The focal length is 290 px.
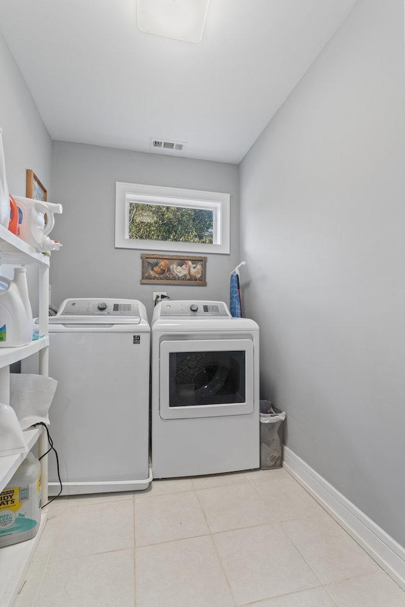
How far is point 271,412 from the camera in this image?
6.70 feet

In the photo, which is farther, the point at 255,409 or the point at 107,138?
the point at 107,138

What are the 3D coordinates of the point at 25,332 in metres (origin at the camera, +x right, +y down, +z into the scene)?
(-0.65, 0.11, 1.09)

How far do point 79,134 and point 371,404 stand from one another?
2733mm

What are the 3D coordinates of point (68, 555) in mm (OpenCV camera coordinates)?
(-556, 1048, 1226)

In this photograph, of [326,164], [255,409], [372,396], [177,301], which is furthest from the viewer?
[177,301]

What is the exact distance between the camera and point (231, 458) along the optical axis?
1846 millimetres

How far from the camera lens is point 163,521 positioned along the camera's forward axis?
1.44 metres

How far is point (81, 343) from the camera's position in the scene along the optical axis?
1.67m

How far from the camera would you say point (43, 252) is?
1.33 metres

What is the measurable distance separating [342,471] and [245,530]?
546mm

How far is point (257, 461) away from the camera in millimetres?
1890

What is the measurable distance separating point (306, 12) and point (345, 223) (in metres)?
1.04

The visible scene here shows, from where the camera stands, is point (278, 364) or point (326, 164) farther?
point (278, 364)

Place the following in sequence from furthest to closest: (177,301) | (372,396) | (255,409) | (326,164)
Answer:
(177,301) → (255,409) → (326,164) → (372,396)

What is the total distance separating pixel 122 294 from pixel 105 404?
1113 millimetres

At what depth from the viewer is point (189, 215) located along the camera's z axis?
9.29ft

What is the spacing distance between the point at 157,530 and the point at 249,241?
6.90ft

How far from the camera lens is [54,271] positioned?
244cm

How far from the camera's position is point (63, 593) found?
106cm

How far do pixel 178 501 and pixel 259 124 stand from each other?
261 centimetres

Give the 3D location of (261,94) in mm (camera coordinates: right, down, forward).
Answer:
(395, -1395, 1968)

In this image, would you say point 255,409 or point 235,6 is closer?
point 235,6
